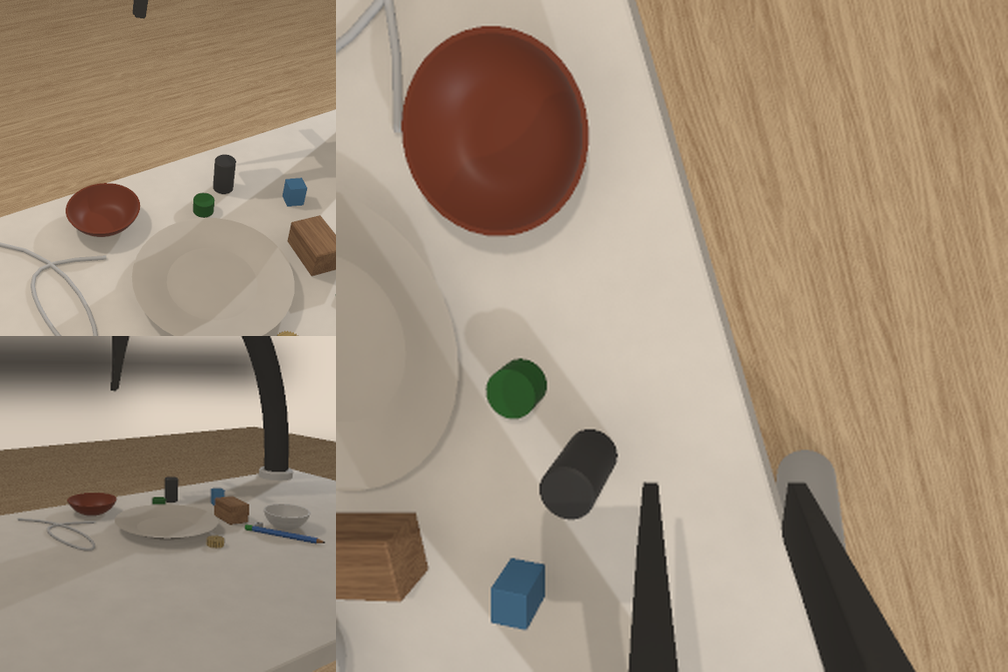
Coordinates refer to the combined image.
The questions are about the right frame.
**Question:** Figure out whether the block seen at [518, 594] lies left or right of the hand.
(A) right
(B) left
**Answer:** (B) left

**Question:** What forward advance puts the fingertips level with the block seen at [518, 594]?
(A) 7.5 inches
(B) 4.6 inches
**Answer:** (A) 7.5 inches

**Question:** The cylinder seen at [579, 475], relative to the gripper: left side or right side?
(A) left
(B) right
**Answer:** (A) left

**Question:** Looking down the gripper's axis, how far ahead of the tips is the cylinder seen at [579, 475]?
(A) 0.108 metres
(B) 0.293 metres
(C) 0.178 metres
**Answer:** (C) 0.178 metres

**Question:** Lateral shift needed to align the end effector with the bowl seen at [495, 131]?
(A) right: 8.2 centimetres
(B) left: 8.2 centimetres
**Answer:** (B) left: 8.2 centimetres

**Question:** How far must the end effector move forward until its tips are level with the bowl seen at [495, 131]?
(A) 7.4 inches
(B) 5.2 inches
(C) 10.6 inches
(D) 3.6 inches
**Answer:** (C) 10.6 inches

